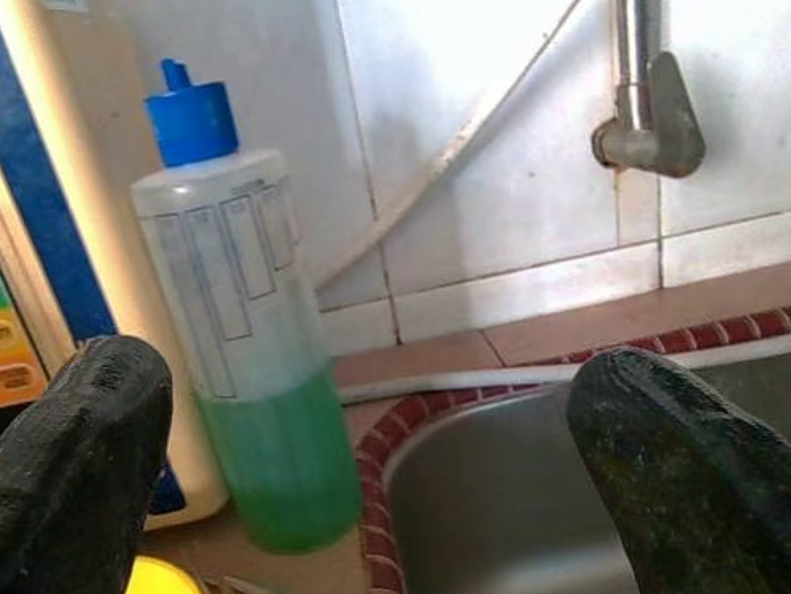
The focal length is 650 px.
1. Range to the green soap bottle @ column 256, row 356? In cm, please. Leave out the unit.
25.5
2. Quick check: width of the green soap bottle @ column 256, row 356? In cm, please. Leave out the unit.
5.6
3. How long is the green soap bottle @ column 256, row 356 at its longest point? In cm, please. Leave out the unit.
21.0
